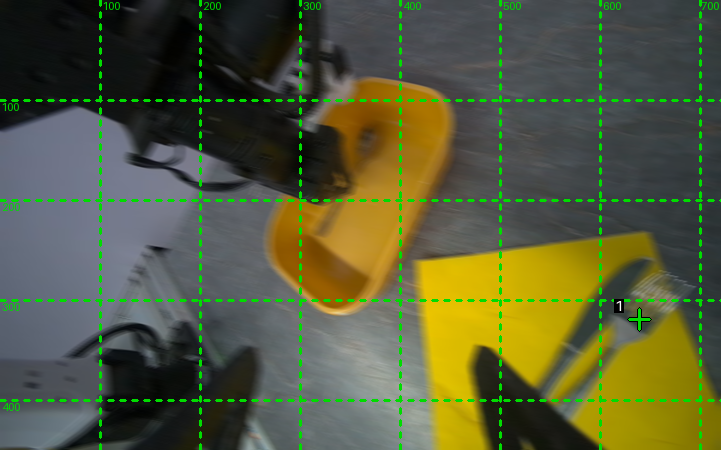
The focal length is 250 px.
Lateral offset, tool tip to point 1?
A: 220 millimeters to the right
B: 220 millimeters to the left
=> A: 220 millimeters to the right
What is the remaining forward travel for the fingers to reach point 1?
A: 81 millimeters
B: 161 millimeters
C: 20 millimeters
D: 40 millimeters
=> A: 81 millimeters
